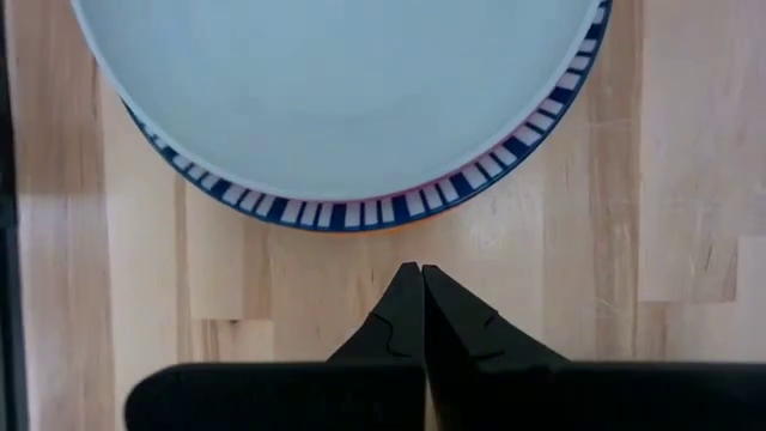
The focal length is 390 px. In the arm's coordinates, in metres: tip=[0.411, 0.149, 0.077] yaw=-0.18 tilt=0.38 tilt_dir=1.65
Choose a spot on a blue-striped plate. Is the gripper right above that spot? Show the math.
Blue-striped plate: pixel (389, 211)
Spot straight below the gripper: (429, 255)
Offset right in the picture ≈ -0.016 m
Offset up in the picture ≈ 0.020 m
Picture right, in the arm's axes = (cos(yaw), sin(yaw)) = (cos(-0.18), sin(-0.18)) = (0.984, -0.179)
Picture up, in the arm's axes = (-sin(yaw), cos(yaw)) = (0.179, 0.984)
Move = offset right · picture right + offset up · picture up = -0.016 · (0.984, -0.179) + 0.020 · (0.179, 0.984) = (-0.012, 0.023) m
New position = tip + move = (0.411, 0.149) + (-0.012, 0.023) = (0.399, 0.172) m
Length of the move = √((-0.012)² + 0.023²) = 0.026 m
Lined up (within 0.02 m)? 0.026 ≥ 0.02, so no
